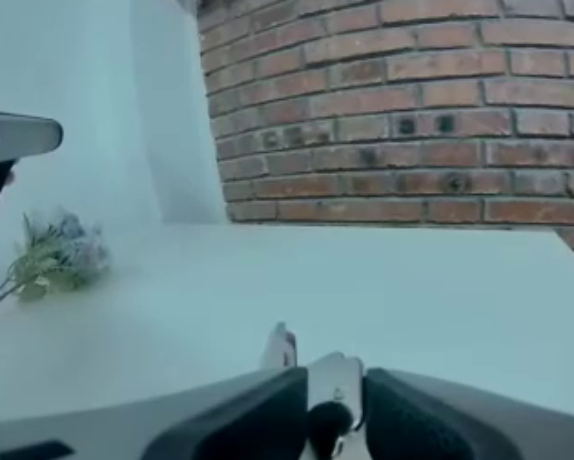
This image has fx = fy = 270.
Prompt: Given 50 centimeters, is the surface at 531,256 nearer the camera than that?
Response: Yes.

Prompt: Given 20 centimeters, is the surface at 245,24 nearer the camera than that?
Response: No.

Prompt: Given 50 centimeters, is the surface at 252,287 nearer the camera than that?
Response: Yes.

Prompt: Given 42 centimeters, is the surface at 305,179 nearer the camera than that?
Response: No.

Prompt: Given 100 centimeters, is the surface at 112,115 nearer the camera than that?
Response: Yes.

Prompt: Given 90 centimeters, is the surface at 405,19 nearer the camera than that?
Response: Yes.

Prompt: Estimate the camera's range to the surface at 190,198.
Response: 71.4 centimeters.

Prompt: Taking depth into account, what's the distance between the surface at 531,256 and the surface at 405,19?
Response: 49.7 centimeters.

